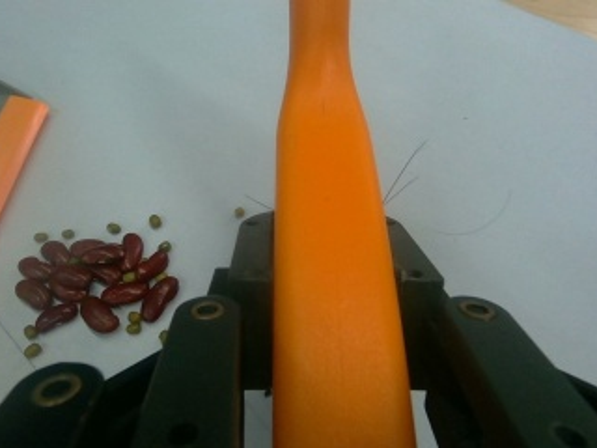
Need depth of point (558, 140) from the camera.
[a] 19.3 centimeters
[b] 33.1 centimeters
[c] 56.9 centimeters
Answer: a
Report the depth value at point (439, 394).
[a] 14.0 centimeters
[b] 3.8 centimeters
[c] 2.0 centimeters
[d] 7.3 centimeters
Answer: d
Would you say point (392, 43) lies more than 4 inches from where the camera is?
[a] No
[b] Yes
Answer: b
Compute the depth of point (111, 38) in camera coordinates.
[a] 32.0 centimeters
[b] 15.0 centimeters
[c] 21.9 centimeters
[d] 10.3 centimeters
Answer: c
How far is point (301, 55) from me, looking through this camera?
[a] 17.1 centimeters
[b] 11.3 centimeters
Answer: b
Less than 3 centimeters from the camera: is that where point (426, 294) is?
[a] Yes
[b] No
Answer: b
